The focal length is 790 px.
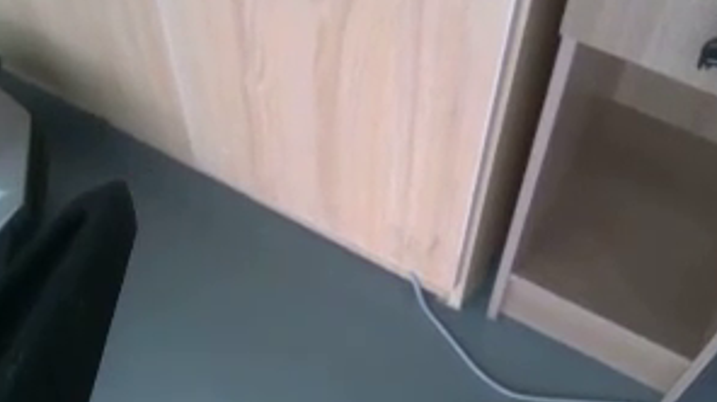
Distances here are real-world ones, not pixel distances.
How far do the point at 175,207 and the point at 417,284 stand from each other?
40.0cm

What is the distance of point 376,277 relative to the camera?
1.191 meters

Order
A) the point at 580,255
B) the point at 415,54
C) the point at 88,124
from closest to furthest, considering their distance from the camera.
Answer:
the point at 415,54, the point at 580,255, the point at 88,124

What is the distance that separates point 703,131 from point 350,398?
2.054 feet

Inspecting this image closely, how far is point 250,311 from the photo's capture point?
115.3cm

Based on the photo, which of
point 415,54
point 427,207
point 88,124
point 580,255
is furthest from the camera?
point 88,124

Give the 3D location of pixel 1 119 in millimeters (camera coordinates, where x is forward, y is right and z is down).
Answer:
(1028, -456, -102)

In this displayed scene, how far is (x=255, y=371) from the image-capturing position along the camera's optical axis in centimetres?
109.7

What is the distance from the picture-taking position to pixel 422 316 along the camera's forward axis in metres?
1.153

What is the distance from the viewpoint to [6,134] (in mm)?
1015

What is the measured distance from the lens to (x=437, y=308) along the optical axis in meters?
1.162

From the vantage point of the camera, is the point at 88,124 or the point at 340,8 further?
the point at 88,124

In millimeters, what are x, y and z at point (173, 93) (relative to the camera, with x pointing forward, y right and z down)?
(1088, -250, -143)

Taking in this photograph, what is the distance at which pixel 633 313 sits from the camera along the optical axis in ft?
3.372

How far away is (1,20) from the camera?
1.197m

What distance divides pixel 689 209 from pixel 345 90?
0.539m

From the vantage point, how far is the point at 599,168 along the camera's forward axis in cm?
115.7

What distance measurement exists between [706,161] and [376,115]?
552 mm

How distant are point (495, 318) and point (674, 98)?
0.400 metres

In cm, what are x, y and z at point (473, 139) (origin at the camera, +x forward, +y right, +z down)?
(85.2, 12.1, -6.4)

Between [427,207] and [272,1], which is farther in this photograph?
[427,207]

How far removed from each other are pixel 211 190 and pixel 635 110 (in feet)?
2.172

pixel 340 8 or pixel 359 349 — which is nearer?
pixel 340 8
